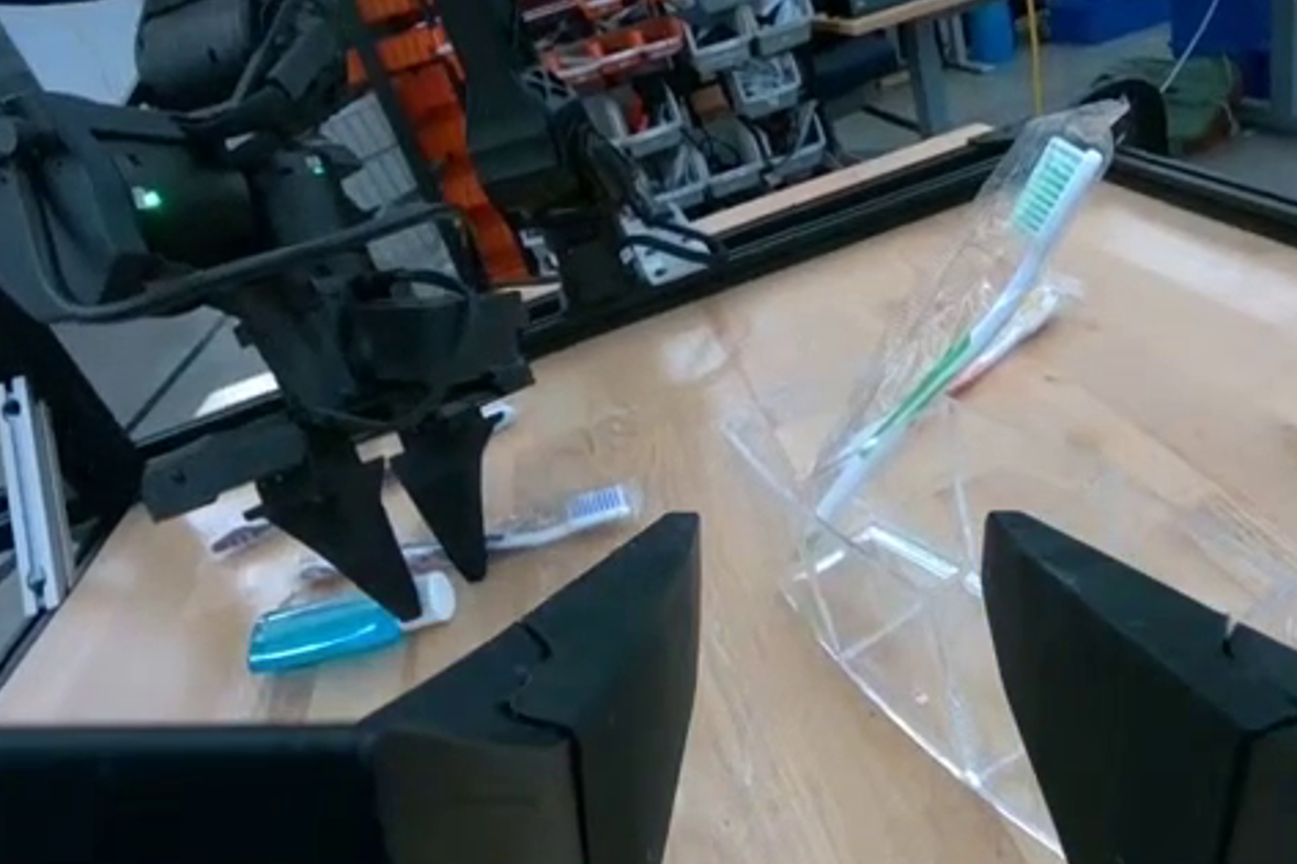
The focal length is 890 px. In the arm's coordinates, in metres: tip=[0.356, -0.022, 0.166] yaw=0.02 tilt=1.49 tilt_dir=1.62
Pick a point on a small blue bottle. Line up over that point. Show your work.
Small blue bottle: at (308, 634)
Where the gripper would land: below the picture
Gap right in the picture ≈ -0.262 m
Gap up in the picture ≈ 0.217 m
Picture right, in the arm's axes = (cos(yaw), sin(yaw)) = (cos(0.02), sin(0.02)) = (1.000, 0.020)
Picture up, in the arm's axes = (-sin(yaw), cos(yaw)) = (-0.020, 1.000)
Move = gap right · picture right + gap up · picture up = -0.262 · (1.000, 0.020) + 0.217 · (-0.020, 1.000) = (-0.266, 0.212) m
Target = tip + move = (0.356, -0.022) + (-0.266, 0.212) = (0.090, 0.190) m
Length of the move = √((-0.266)² + 0.212²) = 0.340 m
Lined up before the move (within 0.02 m)? 0.340 ≥ 0.02, so no
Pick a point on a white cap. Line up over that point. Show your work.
White cap: at (437, 593)
Where the gripper would land: below the picture
Gap right in the picture ≈ -0.206 m
Gap up in the picture ≈ 0.232 m
Picture right, in the arm's axes = (cos(yaw), sin(yaw)) = (cos(0.02), sin(0.02)) = (1.000, 0.020)
Picture up, in the arm's axes = (-sin(yaw), cos(yaw)) = (-0.020, 1.000)
Move = gap right · picture right + gap up · picture up = -0.206 · (1.000, 0.020) + 0.232 · (-0.020, 1.000) = (-0.211, 0.228) m
Target = tip + move = (0.356, -0.022) + (-0.211, 0.228) = (0.145, 0.206) m
Length of the move = √((-0.211)² + 0.228²) = 0.311 m
Lined up before the move (within 0.02 m)? 0.311 ≥ 0.02, so no
